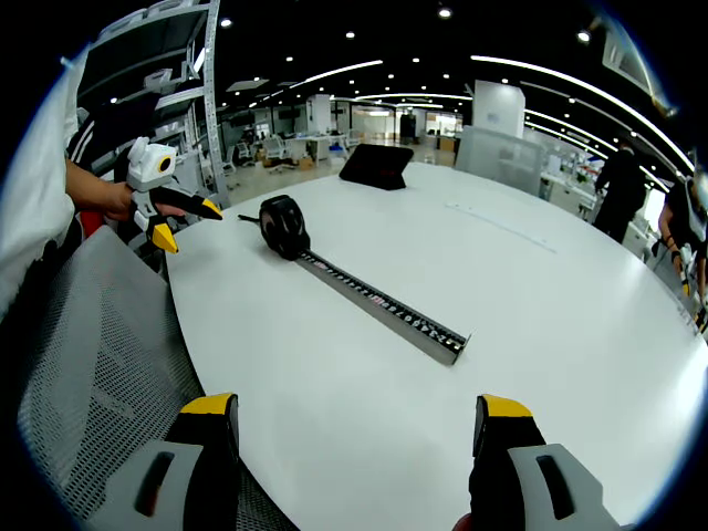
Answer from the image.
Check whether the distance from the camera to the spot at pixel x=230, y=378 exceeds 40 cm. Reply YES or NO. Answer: NO
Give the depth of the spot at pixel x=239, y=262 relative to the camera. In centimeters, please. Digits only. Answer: 32.8
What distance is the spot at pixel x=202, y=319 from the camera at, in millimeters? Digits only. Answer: 234
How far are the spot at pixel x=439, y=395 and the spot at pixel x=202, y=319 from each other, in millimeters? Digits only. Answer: 265
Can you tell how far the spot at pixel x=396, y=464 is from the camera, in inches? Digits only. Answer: 4.9
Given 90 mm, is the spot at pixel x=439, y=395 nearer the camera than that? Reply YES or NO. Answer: NO
